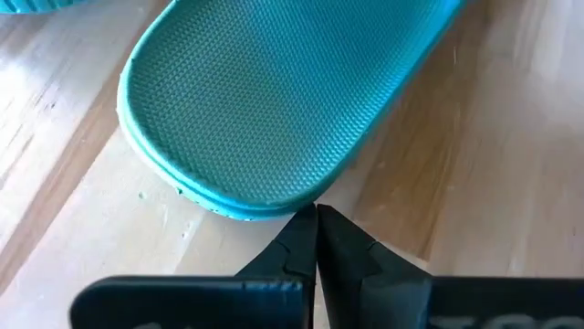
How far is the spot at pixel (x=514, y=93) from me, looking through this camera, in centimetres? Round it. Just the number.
15
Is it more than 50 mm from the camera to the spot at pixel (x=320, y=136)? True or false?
true
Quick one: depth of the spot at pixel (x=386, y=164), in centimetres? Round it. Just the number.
13
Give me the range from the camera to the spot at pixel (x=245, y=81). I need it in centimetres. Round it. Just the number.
11
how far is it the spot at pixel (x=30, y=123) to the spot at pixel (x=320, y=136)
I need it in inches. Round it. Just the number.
4
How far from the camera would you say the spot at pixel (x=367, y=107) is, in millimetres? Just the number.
116
